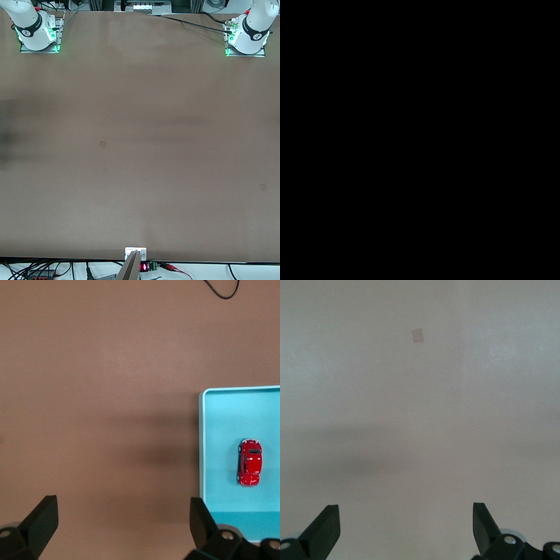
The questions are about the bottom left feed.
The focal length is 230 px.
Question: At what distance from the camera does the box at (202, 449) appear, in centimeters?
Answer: 44.7 centimeters, roughly.

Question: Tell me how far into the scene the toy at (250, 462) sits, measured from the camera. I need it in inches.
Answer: The depth is 19.4 inches.

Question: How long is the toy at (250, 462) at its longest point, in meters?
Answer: Best guess, 0.107 meters.

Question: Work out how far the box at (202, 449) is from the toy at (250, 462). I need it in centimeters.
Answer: 13.3 centimeters

